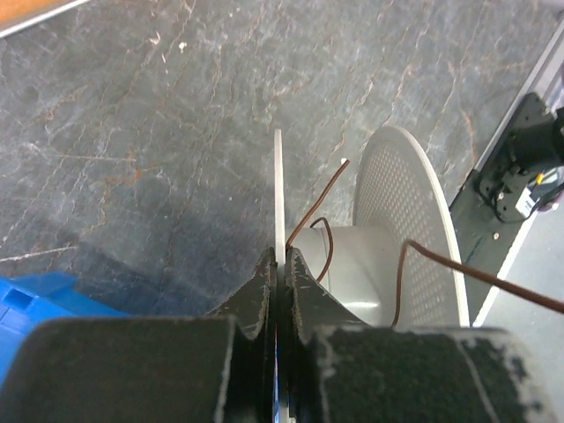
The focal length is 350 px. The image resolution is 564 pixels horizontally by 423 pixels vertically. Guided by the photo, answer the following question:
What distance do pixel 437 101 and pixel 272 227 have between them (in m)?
0.283

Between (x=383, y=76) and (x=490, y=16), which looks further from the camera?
(x=490, y=16)

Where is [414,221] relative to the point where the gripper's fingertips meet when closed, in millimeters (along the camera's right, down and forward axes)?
(62, -15, 11)

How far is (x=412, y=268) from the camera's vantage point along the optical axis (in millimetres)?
162

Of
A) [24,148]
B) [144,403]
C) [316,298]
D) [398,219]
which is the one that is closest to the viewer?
[144,403]

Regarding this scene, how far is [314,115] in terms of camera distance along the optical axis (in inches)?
15.02

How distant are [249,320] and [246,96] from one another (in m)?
0.315

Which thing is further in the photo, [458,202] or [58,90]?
[458,202]

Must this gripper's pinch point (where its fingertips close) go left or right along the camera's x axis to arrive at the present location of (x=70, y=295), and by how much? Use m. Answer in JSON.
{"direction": "left", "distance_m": 0.152}

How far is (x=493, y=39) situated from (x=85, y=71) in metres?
0.538

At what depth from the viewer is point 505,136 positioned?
19.01 inches

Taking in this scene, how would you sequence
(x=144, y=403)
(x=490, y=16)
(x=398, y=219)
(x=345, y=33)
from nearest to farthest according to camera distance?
(x=144, y=403)
(x=398, y=219)
(x=345, y=33)
(x=490, y=16)

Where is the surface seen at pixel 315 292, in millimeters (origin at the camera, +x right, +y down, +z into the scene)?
(8, 22, 97)

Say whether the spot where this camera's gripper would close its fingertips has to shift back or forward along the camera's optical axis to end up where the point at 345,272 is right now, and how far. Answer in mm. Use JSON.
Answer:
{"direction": "forward", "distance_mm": 46}

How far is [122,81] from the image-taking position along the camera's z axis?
31.2cm

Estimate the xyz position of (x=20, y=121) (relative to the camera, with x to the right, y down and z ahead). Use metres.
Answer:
(-0.219, -0.075, 0.281)

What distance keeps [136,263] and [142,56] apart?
191mm

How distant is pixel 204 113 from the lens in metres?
0.337

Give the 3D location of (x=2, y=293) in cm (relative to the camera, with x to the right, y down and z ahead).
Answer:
(-14.8, 4.2, 17.8)

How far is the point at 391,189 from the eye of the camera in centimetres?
18.7

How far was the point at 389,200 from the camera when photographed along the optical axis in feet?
0.628

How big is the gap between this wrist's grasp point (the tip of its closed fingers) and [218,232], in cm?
19.5

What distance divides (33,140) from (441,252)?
31.8cm

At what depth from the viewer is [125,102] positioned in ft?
1.022

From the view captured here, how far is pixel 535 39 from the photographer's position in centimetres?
53.7

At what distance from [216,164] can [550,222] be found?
0.497m
